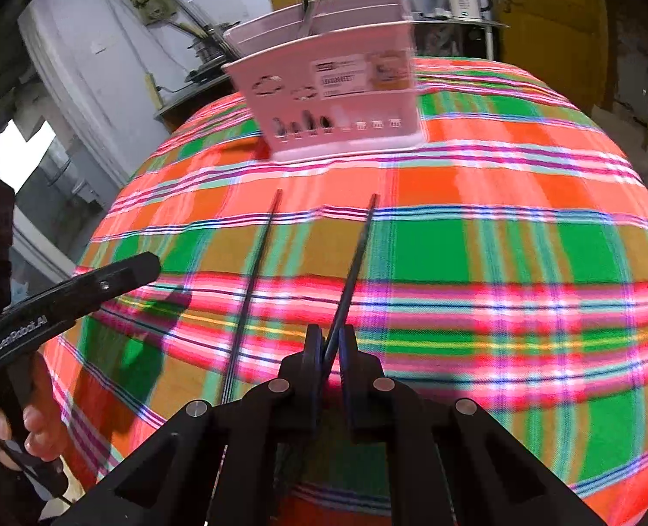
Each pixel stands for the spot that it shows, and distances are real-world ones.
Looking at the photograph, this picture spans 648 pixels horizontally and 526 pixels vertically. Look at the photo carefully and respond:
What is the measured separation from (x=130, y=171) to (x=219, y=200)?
1291mm

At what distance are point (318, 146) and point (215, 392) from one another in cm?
20.5

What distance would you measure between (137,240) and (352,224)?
0.242 metres

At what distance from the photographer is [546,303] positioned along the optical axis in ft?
0.328

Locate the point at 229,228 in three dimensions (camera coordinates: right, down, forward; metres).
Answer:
(-0.075, -0.027, 0.202)

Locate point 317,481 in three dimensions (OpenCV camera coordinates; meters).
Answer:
(-0.003, 0.099, 0.090)

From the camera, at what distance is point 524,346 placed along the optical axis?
0.095 metres

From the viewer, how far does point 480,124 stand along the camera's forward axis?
0.629 feet

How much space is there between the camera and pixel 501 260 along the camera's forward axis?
0.399 ft

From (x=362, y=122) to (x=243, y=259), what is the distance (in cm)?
14.2

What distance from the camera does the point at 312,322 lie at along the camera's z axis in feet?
0.452

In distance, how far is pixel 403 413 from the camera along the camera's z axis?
0.064 m

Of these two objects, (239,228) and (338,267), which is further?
(239,228)

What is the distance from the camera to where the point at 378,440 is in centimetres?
6.4

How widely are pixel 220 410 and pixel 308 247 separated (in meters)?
0.114

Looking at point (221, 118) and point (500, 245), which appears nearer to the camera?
point (500, 245)

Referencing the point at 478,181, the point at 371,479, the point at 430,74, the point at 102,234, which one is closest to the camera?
the point at 371,479

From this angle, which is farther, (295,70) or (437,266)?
(295,70)

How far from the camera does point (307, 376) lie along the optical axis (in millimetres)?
83

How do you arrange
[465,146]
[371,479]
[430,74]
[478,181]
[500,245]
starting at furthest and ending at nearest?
[430,74]
[465,146]
[478,181]
[500,245]
[371,479]

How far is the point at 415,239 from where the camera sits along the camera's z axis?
5.78 inches

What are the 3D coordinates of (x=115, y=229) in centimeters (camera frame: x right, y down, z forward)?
(-29.9, -4.9, 29.2)

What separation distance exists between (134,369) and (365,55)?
28.3 cm
